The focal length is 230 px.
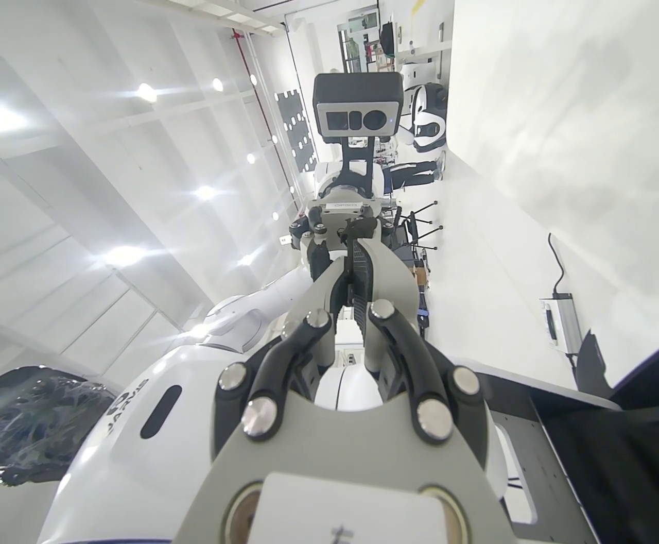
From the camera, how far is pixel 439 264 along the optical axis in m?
3.56

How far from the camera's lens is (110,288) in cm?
381.8

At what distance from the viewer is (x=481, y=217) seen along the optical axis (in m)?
1.97

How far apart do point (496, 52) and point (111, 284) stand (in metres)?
5.51

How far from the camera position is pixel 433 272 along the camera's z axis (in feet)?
13.14

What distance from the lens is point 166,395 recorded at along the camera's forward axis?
1.181 feet

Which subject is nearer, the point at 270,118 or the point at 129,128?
the point at 129,128

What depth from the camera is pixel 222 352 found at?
1.441ft

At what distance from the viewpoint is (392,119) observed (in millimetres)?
175

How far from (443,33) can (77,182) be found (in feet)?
17.71

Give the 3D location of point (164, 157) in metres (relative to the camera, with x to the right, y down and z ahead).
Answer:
(-3.619, -1.899, 4.490)

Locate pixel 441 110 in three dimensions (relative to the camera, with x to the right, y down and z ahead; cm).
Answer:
(89.3, -138.7, 220.5)

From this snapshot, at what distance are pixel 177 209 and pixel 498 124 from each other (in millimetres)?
5778

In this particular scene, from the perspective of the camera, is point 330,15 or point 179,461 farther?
point 330,15

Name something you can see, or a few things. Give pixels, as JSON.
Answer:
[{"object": "zip tie", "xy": [355, 269]}]

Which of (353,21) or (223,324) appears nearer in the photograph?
(223,324)

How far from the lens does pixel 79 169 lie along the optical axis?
3.52 m

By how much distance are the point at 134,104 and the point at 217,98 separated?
1896mm
